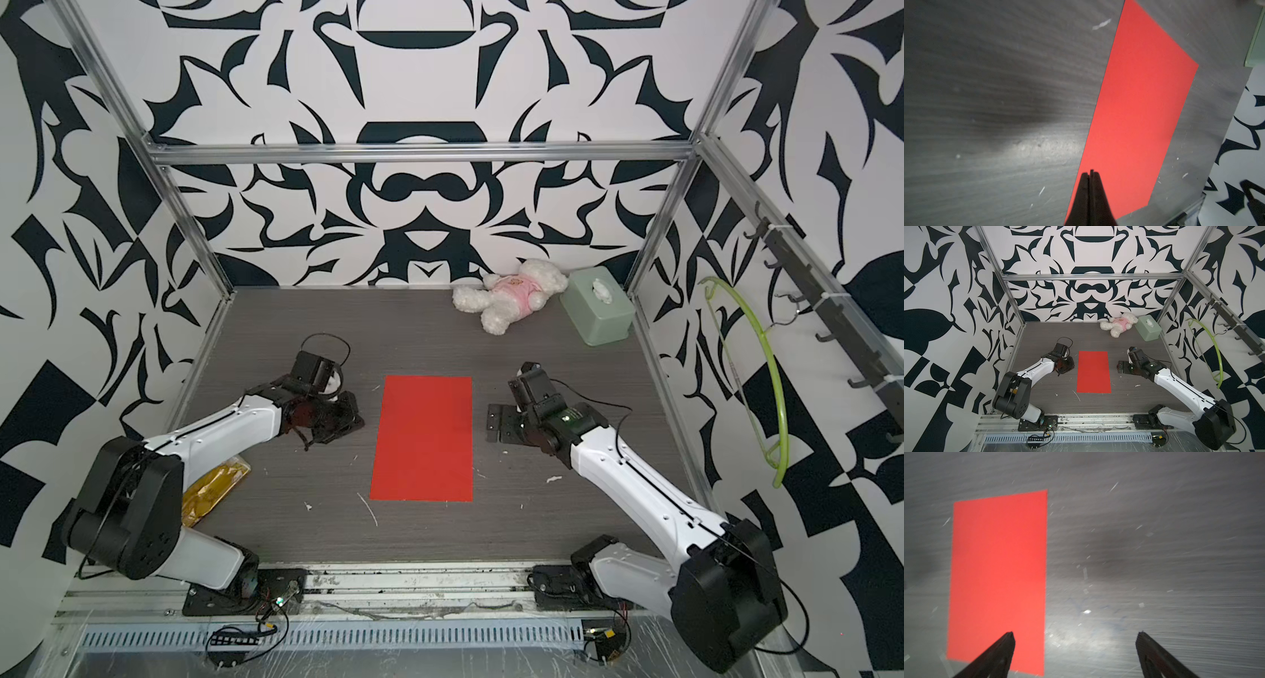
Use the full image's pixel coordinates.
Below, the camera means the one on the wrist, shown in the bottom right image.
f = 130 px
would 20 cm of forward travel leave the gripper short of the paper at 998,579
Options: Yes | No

No

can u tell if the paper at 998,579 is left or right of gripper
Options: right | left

left

